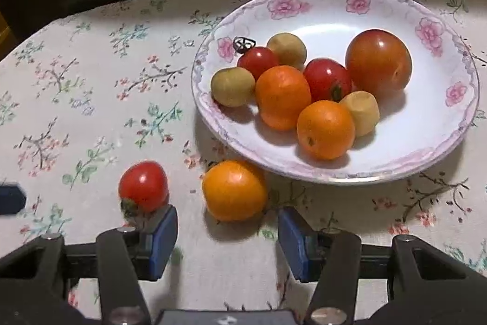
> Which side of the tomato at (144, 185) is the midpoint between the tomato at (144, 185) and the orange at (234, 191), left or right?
right
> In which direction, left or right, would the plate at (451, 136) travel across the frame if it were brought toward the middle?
left
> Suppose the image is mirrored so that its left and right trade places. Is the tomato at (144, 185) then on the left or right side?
right
